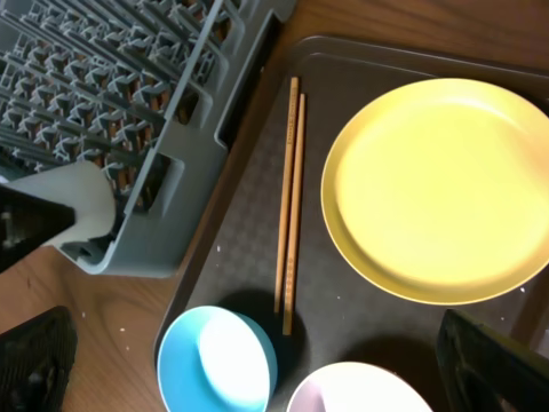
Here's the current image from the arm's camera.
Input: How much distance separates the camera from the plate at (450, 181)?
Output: around 0.311 metres
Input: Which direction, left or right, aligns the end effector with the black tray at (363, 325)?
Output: right
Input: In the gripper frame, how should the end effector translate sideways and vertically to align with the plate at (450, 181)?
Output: right by 0.166 metres, down by 0.041 metres
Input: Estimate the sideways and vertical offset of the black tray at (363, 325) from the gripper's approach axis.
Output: right by 0.097 metres, down by 0.161 metres
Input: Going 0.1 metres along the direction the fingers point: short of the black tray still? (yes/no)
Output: yes
